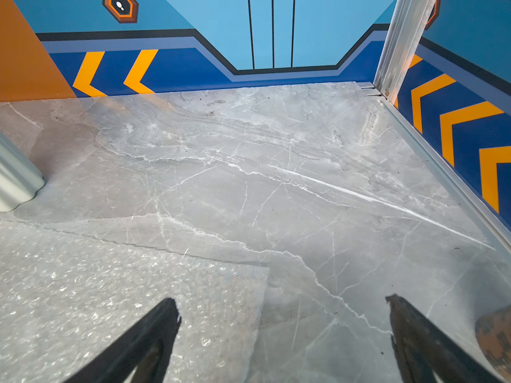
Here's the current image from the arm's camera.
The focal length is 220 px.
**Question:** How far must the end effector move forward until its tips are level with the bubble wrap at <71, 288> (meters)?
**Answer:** 0.053

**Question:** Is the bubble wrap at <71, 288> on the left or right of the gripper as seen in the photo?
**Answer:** left

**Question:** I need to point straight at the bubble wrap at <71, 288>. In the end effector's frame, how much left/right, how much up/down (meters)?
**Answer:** left: 0.166, down: 0.052

